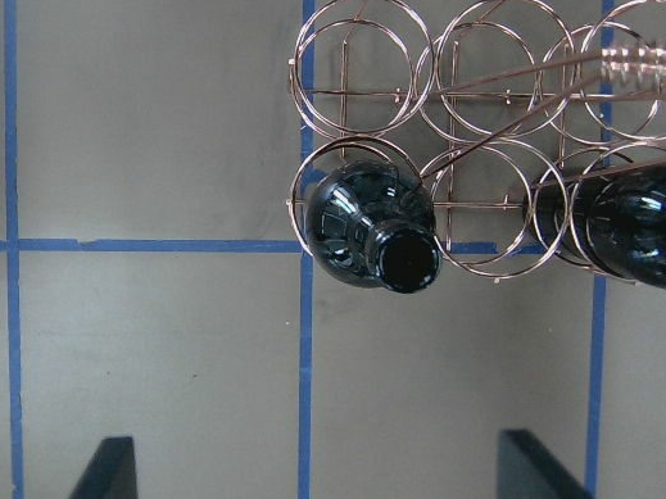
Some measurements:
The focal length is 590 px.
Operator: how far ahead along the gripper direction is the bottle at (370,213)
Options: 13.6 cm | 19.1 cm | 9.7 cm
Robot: 13.6 cm
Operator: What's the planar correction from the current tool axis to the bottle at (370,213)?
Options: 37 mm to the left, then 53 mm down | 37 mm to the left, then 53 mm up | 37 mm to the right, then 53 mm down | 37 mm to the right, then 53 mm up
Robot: 37 mm to the right, then 53 mm up
